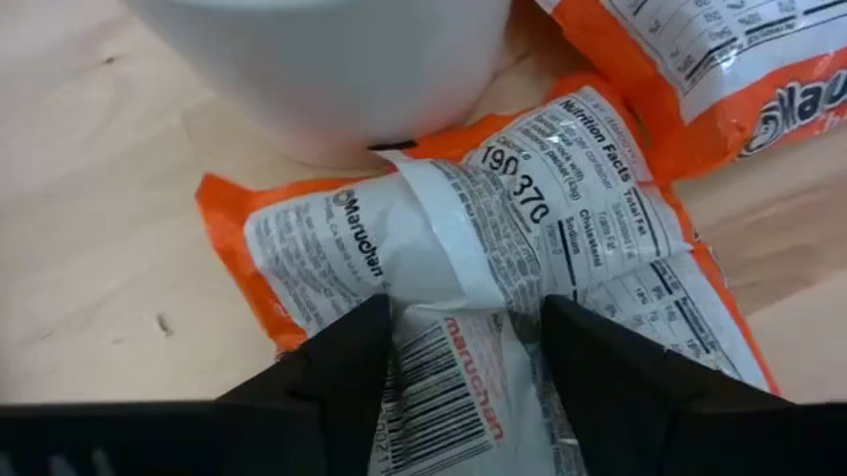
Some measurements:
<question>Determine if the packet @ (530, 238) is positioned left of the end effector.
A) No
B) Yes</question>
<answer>A</answer>
